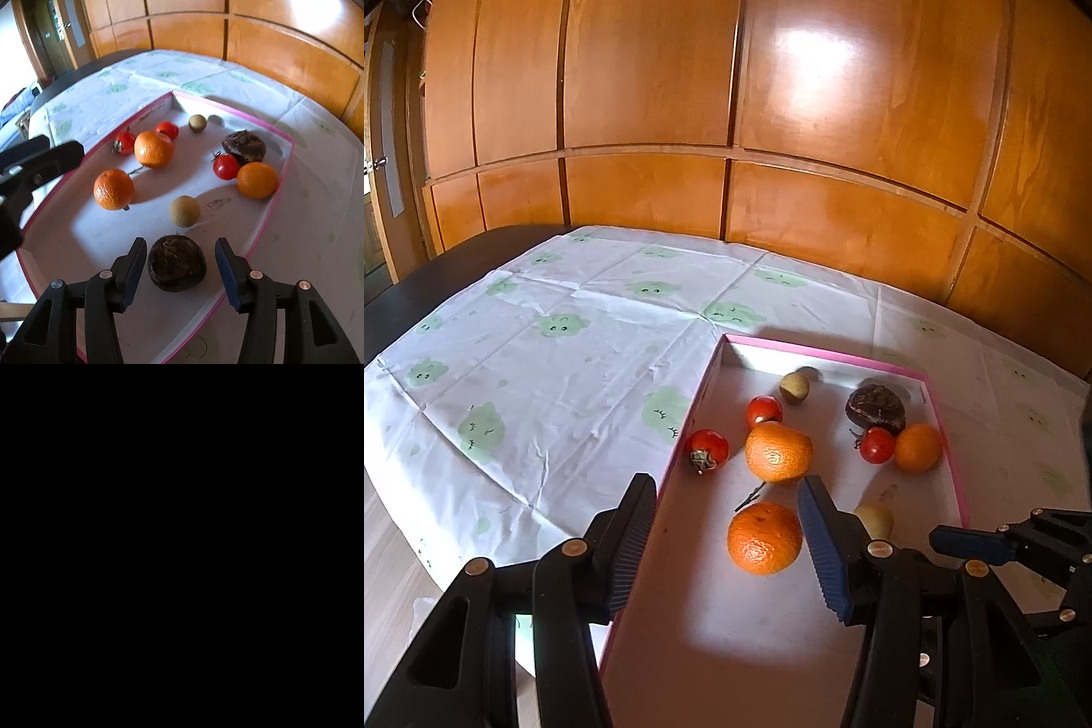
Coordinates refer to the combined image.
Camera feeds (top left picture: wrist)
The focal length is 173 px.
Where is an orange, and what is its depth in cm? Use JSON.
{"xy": [257, 180], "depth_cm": 13.9}
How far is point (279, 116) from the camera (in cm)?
23.2
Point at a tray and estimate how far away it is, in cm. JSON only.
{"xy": [268, 213], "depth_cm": 12.5}
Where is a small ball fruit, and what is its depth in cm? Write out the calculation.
Position in the image: (184, 210)
Edges: (177, 197), (192, 225)
Apparent size = √((192 − 177)² + (225 − 197)²) = 32 px
Actual size ≈ 2.6 cm
Distance = focal length × actual size ÷ apparent size = 173 × 2.6 ÷ 32 = 14.1 cm
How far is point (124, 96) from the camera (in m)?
0.288
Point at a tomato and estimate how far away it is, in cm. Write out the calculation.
Position in the image: (225, 166)
Edges: (220, 179), (229, 154)
Apparent size = √((229 − 220)² + (179 − 154)²) = 27 px
Actual size ≈ 2.6 cm
Distance = focal length × actual size ÷ apparent size = 173 × 2.6 ÷ 27 = 16.7 cm
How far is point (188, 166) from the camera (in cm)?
18.5
